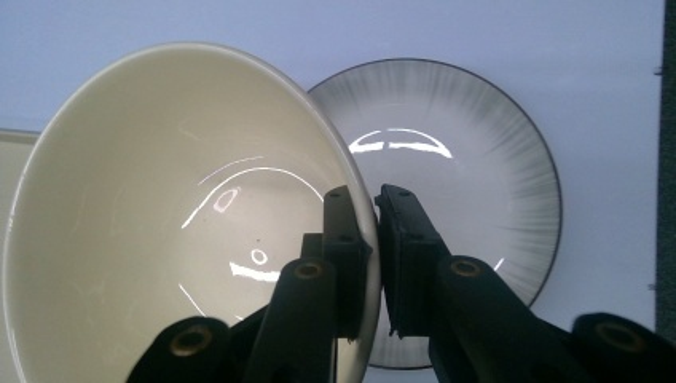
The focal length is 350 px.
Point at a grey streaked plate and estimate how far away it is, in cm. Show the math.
Location: (479, 160)
Endpoints: (338, 73), (558, 229)
Size in pixels = sqrt((558 - 338)^2 + (229 - 73)^2) = 270 px
Physical size ≈ 16.2 cm
Depth = focal length * physical size / size in pixels = 350 * 16.2 / 270 = 21.0 cm
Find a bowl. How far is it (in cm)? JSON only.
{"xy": [176, 224], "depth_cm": 16.5}
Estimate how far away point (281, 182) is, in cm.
14.9
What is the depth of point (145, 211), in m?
0.16
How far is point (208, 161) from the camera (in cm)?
15.2
